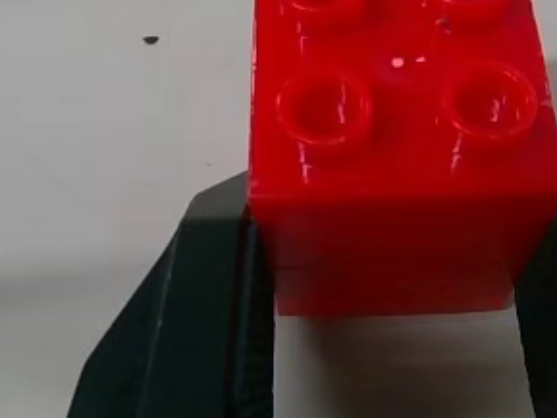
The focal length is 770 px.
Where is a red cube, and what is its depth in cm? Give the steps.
Location: (411, 174)
Edge pixels: (251, 134), (555, 126)
Size in the image = √((555 - 251)² + (134 - 126)²) = 304 px
Real size ≈ 3.0 cm
Depth = focal length · real size / size in the image = 770 · 3.0 / 304 = 7.6 cm
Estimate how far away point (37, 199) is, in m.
0.11
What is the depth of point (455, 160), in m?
0.07
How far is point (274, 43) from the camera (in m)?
0.08
